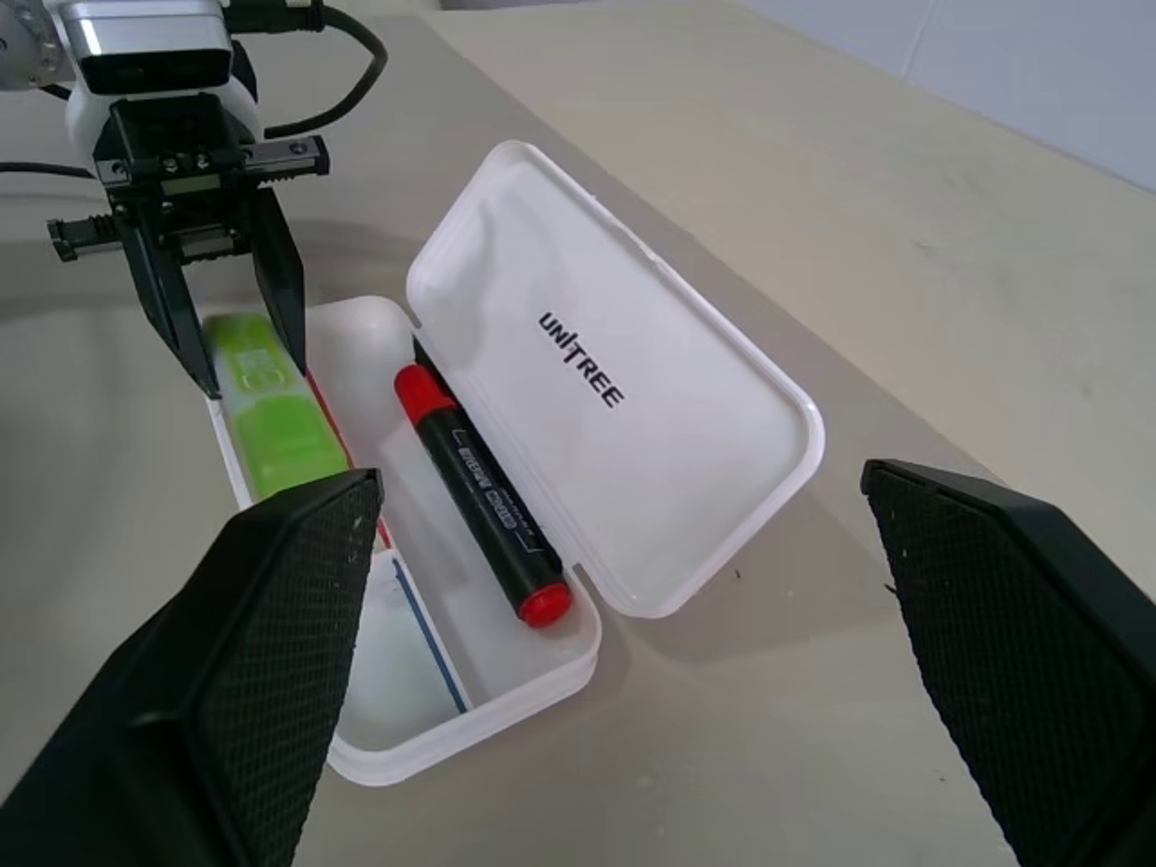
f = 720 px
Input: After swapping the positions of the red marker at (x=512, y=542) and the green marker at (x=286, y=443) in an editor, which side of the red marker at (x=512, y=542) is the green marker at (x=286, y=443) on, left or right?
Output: right
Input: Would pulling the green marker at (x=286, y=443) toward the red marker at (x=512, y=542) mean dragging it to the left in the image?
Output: no
